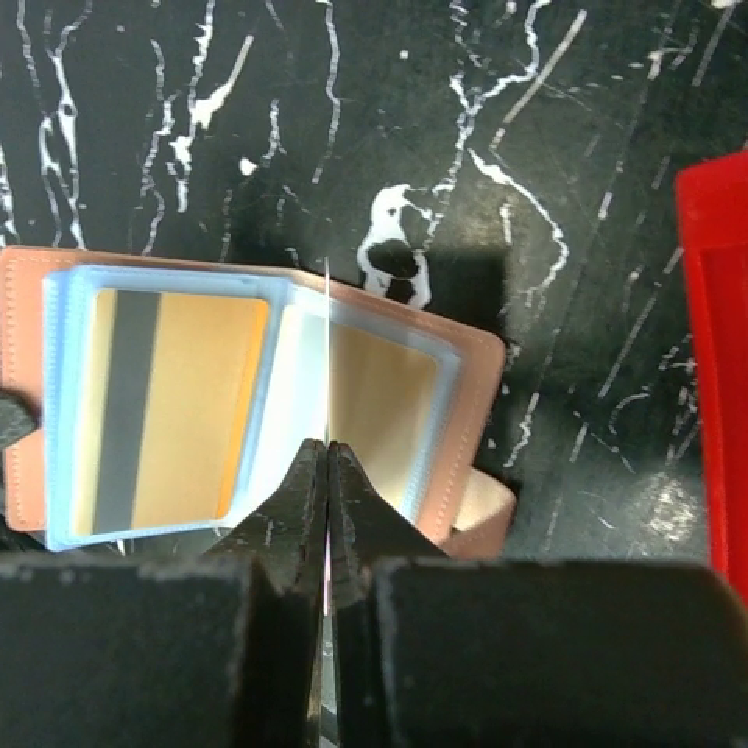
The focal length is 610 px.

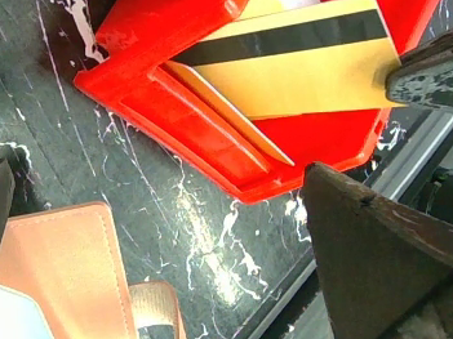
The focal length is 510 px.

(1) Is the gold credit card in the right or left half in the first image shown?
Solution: Left
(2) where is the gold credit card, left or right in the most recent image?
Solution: Right
